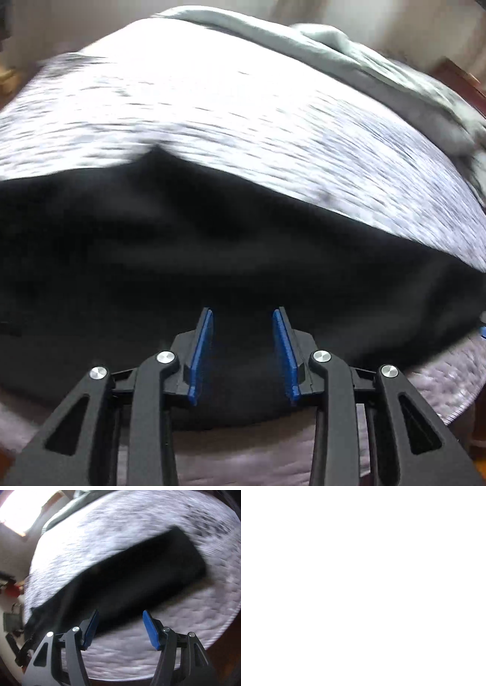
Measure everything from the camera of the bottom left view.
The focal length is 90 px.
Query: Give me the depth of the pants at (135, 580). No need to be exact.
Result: 16 cm
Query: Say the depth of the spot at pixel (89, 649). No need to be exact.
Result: 16 cm
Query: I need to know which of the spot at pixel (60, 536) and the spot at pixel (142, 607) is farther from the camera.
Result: The spot at pixel (60, 536)
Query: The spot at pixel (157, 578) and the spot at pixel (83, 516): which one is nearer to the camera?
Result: The spot at pixel (157, 578)
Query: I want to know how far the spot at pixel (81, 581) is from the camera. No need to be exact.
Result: 20 cm
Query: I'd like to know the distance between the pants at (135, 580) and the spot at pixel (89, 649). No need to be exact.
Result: 17 cm
